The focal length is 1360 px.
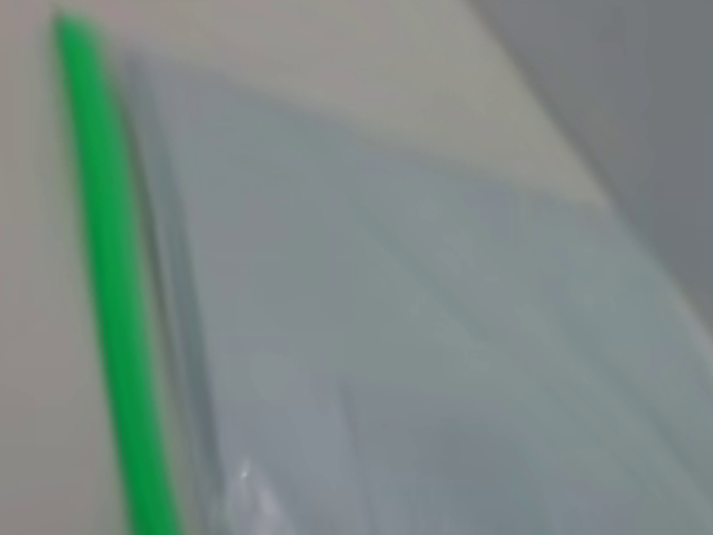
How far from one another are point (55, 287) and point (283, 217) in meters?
0.080

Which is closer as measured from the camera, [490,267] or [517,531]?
[517,531]

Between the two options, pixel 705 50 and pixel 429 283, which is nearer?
pixel 429 283

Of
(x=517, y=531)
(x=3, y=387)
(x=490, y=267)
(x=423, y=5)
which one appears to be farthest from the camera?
(x=423, y=5)

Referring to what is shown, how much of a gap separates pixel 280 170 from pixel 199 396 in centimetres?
9.3

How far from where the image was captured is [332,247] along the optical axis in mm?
359

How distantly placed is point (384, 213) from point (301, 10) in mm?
83

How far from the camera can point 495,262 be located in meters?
0.407

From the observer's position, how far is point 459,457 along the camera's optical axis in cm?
33.5

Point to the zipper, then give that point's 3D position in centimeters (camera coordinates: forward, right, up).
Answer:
[143,445], at (27.5, -4.3, -3.6)

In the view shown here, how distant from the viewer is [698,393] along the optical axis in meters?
0.437

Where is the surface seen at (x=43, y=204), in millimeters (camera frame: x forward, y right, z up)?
(304, -69, 14)

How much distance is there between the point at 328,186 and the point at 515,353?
70mm

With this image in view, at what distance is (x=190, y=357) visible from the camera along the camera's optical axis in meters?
0.299

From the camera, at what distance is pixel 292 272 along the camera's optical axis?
1.121ft

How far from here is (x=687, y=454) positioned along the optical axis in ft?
1.335

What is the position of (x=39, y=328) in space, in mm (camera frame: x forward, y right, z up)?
(280, -65, -13)

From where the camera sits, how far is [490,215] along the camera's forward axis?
1.393ft
